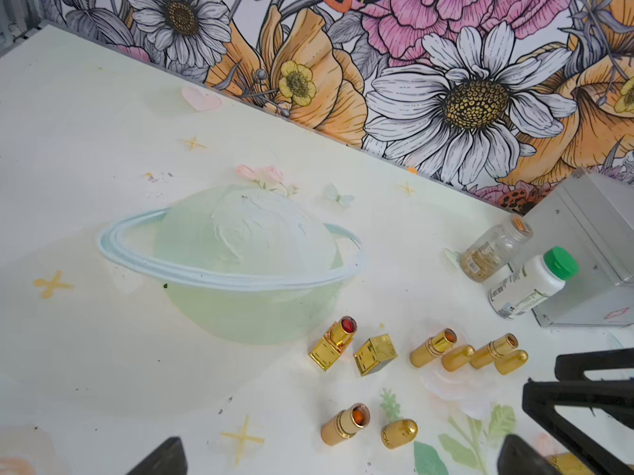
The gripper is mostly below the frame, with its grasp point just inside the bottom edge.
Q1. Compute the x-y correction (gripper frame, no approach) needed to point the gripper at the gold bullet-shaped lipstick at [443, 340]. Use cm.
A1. 10 right; 11 down

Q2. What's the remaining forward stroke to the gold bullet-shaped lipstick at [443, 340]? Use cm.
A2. 19

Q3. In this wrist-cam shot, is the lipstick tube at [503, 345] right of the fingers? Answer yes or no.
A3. yes

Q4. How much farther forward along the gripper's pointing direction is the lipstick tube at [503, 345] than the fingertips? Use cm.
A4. 22

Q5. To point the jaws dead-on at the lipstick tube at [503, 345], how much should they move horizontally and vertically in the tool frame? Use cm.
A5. 17 right; 14 down

